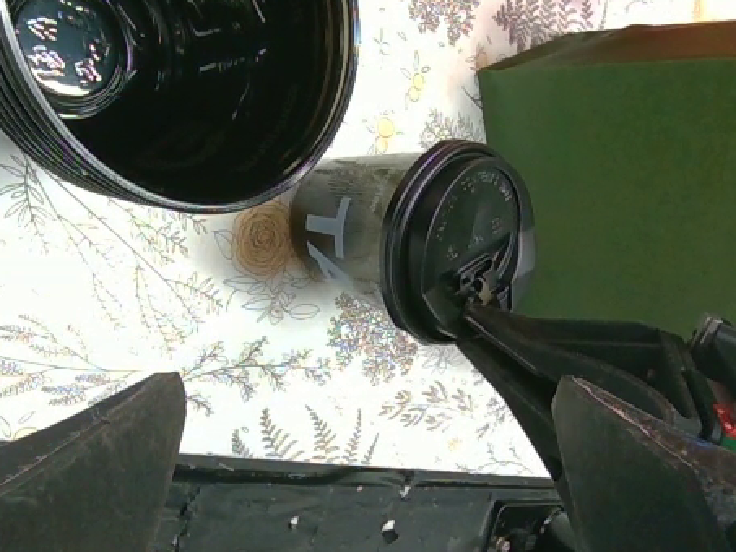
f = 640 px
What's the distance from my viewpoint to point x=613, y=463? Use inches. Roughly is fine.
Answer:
4
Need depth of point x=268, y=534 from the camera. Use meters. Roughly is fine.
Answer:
0.36
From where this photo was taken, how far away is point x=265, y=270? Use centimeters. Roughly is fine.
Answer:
32
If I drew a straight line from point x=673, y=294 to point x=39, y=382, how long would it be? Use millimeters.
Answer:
332
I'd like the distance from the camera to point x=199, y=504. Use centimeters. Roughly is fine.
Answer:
32
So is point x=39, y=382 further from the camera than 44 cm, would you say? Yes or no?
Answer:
no
